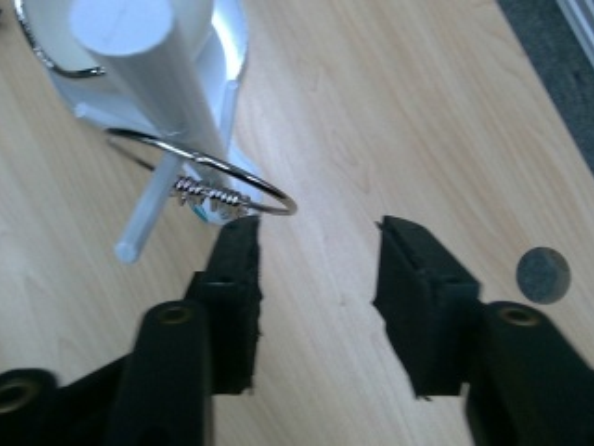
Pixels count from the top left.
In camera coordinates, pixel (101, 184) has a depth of thirty-two centimetres.
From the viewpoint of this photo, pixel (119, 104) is thirty-two centimetres away.
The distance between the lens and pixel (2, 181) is thirty-two centimetres.
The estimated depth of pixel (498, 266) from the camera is thirty-five centimetres.
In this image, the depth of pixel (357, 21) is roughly thirty-five centimetres.
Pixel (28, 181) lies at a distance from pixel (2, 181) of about two centimetres.
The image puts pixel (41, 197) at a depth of thirty-two centimetres.
